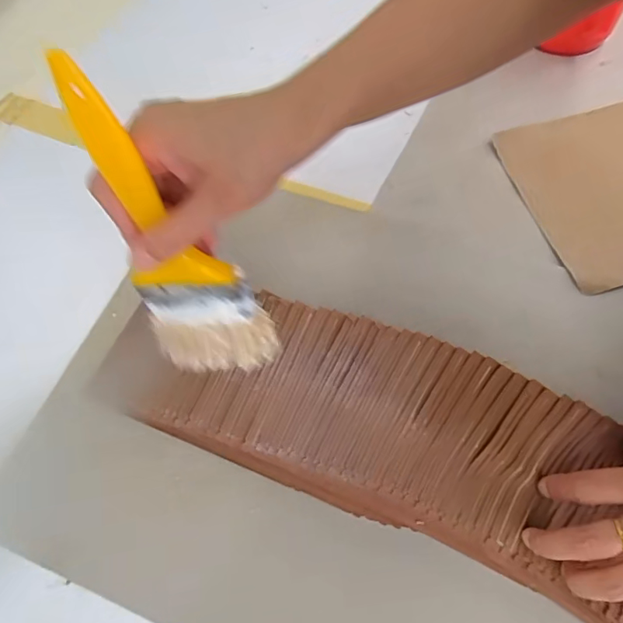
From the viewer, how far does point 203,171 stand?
255 mm

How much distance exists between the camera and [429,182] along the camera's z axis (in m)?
0.476

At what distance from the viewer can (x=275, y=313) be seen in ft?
1.250

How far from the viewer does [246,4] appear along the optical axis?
74.4 centimetres

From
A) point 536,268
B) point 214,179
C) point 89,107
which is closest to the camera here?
point 89,107

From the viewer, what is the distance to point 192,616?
326 millimetres

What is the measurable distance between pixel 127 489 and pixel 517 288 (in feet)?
1.174

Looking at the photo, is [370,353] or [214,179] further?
[370,353]

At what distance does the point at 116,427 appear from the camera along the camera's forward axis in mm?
382

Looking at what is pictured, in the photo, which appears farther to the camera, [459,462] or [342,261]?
[342,261]

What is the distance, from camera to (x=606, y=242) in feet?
1.443

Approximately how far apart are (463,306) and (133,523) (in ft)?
1.046

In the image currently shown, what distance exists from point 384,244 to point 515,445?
21.2 centimetres

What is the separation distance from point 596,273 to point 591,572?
249mm

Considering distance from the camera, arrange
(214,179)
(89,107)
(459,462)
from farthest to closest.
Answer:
(459,462) → (214,179) → (89,107)

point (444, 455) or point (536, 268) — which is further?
point (536, 268)

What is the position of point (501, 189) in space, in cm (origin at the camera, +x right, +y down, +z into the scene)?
(18.0, -11.6, 47.1)

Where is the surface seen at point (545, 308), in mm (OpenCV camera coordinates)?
(202, -3, 428)

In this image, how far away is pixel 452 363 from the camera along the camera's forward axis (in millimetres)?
350

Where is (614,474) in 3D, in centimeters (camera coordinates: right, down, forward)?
(17.4, 9.3, 28.4)

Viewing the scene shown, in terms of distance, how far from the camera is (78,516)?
35.4 cm

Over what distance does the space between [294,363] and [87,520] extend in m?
0.184

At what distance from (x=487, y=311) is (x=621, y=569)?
222mm
